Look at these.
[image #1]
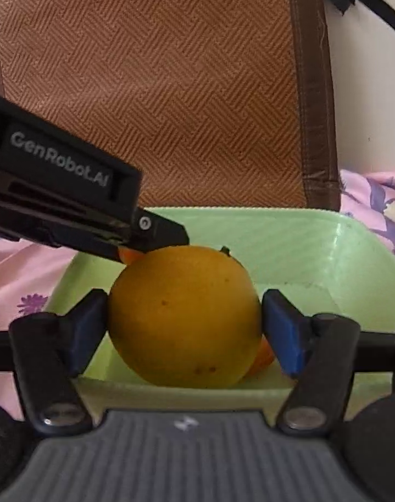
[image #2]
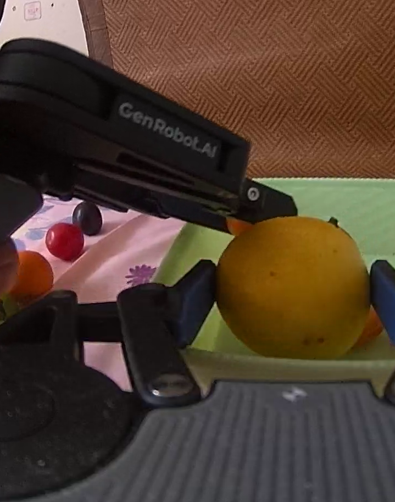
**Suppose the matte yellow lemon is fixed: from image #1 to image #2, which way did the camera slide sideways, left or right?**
left

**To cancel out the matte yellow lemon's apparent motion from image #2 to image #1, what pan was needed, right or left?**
left

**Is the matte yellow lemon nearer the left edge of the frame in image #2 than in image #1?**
no

